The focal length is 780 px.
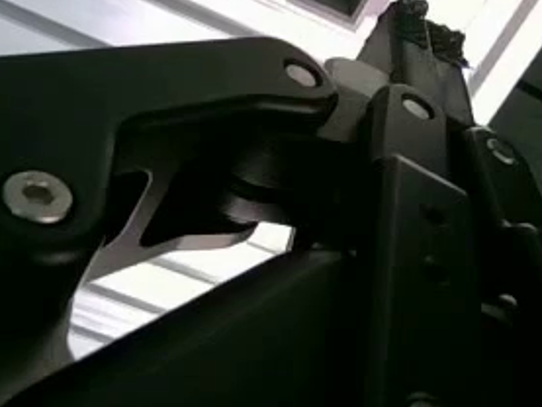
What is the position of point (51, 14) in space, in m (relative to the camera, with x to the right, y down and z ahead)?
(-0.104, -0.090, 0.373)

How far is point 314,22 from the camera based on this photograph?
36.1 centimetres

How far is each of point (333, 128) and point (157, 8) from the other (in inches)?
10.62

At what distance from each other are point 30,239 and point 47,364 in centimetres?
1.3

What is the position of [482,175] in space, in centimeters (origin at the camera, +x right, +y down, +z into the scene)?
(3.1, -0.4, 11.4)

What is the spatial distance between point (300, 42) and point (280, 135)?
0.269 metres

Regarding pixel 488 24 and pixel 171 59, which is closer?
pixel 171 59

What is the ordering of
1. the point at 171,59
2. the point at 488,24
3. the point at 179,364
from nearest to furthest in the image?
1. the point at 179,364
2. the point at 171,59
3. the point at 488,24

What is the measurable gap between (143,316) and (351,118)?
0.398 m

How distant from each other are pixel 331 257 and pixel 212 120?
25 millimetres

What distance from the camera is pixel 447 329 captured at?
0.253 ft

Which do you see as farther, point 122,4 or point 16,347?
point 122,4

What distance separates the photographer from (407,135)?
0.362 feet

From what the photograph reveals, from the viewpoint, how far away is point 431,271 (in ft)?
0.274

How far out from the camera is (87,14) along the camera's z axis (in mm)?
371

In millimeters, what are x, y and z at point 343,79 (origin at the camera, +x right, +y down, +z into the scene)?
(12, -21, 131)

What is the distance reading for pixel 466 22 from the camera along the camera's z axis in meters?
0.351

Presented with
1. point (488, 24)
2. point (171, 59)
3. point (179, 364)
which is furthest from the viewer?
point (488, 24)

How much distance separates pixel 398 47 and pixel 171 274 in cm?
34.3

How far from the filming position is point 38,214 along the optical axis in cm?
7.5

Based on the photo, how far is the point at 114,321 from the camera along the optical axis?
504mm

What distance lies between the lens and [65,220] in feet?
0.250
